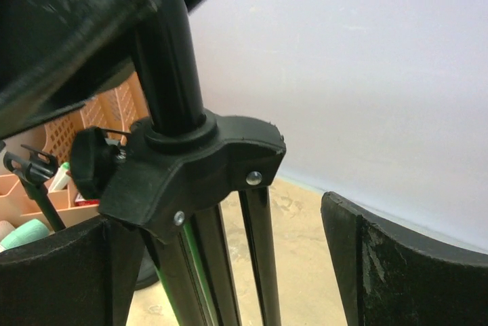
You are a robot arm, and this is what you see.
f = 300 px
How far is the tripod from the end effector fingertips, in cm? Return JSON.
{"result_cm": 5.9}
